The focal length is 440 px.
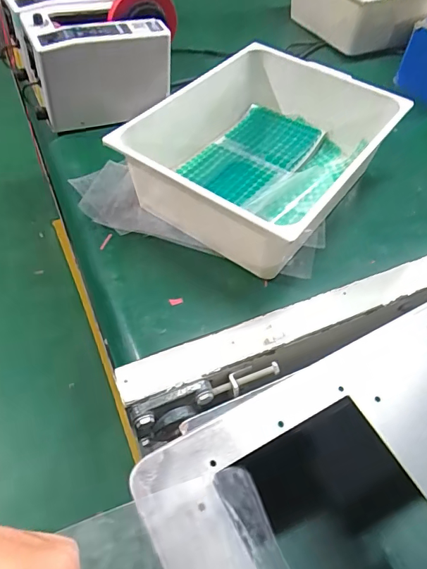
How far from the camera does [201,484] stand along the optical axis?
305 mm

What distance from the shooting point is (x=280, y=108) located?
0.744 meters

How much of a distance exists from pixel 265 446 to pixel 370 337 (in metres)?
0.138

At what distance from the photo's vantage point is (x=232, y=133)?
2.452 ft

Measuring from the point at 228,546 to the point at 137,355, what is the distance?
0.859ft

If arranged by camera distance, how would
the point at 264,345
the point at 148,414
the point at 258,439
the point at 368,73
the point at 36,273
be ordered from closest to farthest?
1. the point at 258,439
2. the point at 148,414
3. the point at 264,345
4. the point at 368,73
5. the point at 36,273

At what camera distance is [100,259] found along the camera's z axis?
0.587m

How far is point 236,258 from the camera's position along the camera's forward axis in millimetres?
560

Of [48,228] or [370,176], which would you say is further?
[48,228]

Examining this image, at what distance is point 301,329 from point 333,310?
2.11 inches

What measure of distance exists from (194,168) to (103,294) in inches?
9.76

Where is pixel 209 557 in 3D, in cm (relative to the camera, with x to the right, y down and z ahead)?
(-0.2, 17.1, 27.3)

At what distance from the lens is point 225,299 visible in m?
0.555

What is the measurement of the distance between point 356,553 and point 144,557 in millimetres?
251

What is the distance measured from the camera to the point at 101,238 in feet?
1.984

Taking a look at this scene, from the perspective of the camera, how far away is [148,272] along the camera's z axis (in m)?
0.571

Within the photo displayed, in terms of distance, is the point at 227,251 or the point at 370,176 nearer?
the point at 227,251

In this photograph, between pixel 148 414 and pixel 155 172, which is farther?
pixel 155 172

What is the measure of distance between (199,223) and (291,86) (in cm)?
33.2

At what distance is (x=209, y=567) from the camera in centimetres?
26.9

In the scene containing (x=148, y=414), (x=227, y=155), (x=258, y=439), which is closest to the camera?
(x=258, y=439)

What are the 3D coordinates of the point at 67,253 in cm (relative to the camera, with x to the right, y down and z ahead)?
(-53.0, -11.1, 157.9)

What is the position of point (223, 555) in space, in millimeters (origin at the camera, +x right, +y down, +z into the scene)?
(6, 171, 275)
